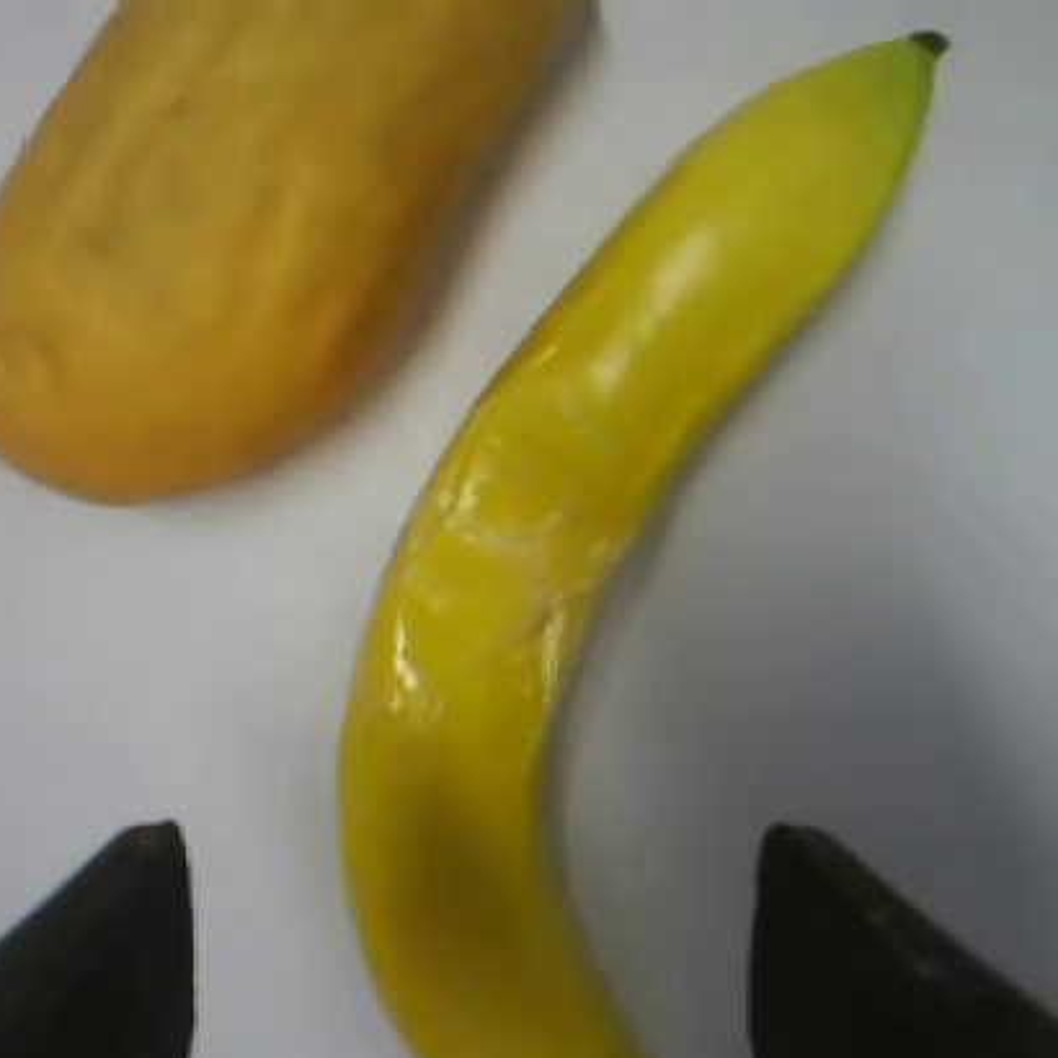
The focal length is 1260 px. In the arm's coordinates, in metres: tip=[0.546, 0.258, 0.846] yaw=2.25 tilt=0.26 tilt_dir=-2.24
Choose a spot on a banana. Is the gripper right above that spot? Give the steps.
Banana: pixel (517, 620)
Spot straight below the gripper: (488, 761)
Offset right in the picture ≈ 0.004 m
Offset up in the picture ≈ 0.020 m
Picture right, in the arm's axes = (cos(yaw), sin(yaw)) = (cos(2.25), sin(2.25)) = (-0.628, 0.778)
Picture up, in the arm's axes = (-sin(yaw), cos(yaw)) = (-0.778, -0.628)
Move = offset right * picture right + offset up * picture up = 0.004 * (-0.628, 0.778) + 0.020 * (-0.778, -0.628) = (-0.018, -0.009) m
Target = tip + move = (0.546, 0.258) + (-0.018, -0.009) = (0.528, 0.249) m
Distance to move = sqrt((-0.018)^2 + (-0.009)^2) = 0.02012 m
Lined up (within 0.02 m)? 0.02012 >= 0.02, so no
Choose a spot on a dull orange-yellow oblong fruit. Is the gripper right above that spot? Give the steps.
Dull orange-yellow oblong fruit: pixel (233, 233)
Spot straight below the gripper: (488, 761)
Offset right in the picture ≈ -0.033 m
Offset up in the picture ≈ 0.072 m
Picture right, in the arm's axes = (cos(yaw), sin(yaw)) = (cos(2.25), sin(2.25)) = (-0.628, 0.778)
Picture up, in the arm's axes = (-sin(yaw), cos(yaw)) = (-0.778, -0.628)
Move = offset right * picture right + offset up * picture up = -0.033 * (-0.628, 0.778) + 0.072 * (-0.778, -0.628) = (-0.035, -0.071) m
Target = tip + move = (0.546, 0.258) + (-0.035, -0.071) = (0.511, 0.187) m
Distance to move = sqrt((-0.035)^2 + (-0.071)^2) = 0.079 m
Lined up (within 0.02 m)? 0.079 >= 0.02, so no
